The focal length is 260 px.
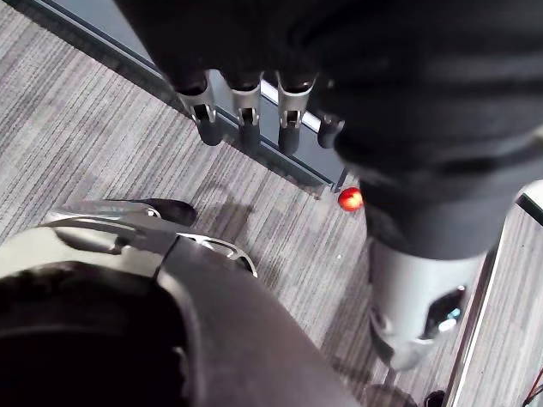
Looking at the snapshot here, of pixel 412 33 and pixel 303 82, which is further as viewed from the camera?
pixel 303 82

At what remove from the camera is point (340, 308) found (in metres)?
0.606

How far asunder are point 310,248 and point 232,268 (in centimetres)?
47.8

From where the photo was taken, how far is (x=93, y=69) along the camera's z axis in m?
0.537

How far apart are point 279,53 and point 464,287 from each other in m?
0.091

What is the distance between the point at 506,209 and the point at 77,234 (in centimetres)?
19.0

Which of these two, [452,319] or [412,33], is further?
[452,319]

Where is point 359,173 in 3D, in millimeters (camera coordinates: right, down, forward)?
(24, -8, 70)

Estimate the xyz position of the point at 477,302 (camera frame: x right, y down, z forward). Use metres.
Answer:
(0.464, 0.223, 0.567)

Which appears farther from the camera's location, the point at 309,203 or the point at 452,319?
the point at 309,203

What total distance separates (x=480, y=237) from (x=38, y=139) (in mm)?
675

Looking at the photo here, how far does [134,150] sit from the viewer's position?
54.4cm

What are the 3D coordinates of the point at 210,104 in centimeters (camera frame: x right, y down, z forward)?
(-3.3, -5.4, 14.5)

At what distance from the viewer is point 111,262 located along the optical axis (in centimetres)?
13.9

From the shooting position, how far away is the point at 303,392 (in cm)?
7.8

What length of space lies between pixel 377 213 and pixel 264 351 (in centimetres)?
5.8

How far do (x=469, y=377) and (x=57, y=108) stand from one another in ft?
3.811

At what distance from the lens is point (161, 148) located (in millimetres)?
557

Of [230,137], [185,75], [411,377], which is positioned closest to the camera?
[185,75]

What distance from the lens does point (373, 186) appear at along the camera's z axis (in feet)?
0.227

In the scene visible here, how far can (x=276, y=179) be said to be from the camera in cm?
60.4

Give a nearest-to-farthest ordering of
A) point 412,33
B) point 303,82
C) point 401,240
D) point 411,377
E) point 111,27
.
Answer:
point 412,33 < point 401,240 < point 303,82 < point 111,27 < point 411,377

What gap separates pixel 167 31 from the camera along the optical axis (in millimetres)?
79
